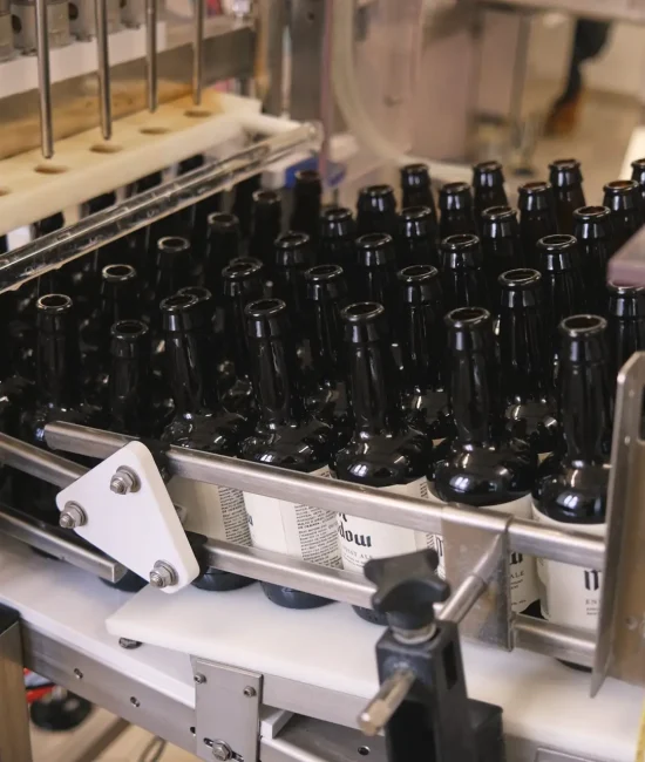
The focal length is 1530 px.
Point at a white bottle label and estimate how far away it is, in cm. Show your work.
Pixel: (569, 583)
Edge pixels: (562, 522), (575, 626)
Span in pixels = sqrt((575 - 562)^2 + (626 - 522)^2) = 105 px
True span ≈ 6.4 cm
Depth = focal length * true span / span in pixels = 1530 * 6.4 / 105 = 93.3 cm
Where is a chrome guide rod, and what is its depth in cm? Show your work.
Pixel: (331, 492)
Edge pixels: (45, 431), (603, 553)
Span in pixels = sqrt((603 - 45)^2 + (553 - 431)^2) = 571 px
True span ≈ 34.2 cm
Depth = focal length * true span / span in pixels = 1530 * 34.2 / 571 = 91.6 cm
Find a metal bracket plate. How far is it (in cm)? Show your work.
Pixel: (469, 558)
Edge pixels: (462, 507), (500, 647)
Span in pixels = sqrt((500 - 462)^2 + (647 - 507)^2) = 145 px
True span ≈ 8.5 cm
Depth = focal length * true span / span in pixels = 1530 * 8.5 / 145 = 89.7 cm
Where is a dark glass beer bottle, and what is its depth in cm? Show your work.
Pixel: (377, 444)
Edge pixels: (369, 301), (381, 623)
Span in pixels = sqrt((381 - 369)^2 + (623 - 301)^2) = 322 px
True span ≈ 20.5 cm
Depth = focal length * true span / span in pixels = 1530 * 20.5 / 322 = 97.4 cm
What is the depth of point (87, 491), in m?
1.008
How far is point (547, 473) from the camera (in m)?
0.950
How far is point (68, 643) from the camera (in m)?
1.078
